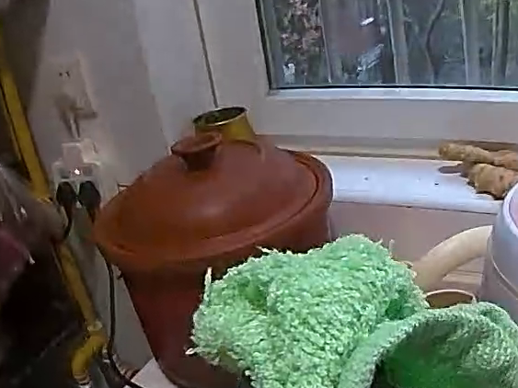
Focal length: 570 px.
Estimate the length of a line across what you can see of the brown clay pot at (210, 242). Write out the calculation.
Physical size ~ 21.8 cm
Edges: (142, 328), (271, 142)
Apparent size = sqrt((271 - 142)**2 + (328 - 142)**2) = 226 px
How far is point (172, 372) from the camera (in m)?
0.55
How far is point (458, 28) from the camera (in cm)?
66.3
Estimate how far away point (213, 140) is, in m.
0.52
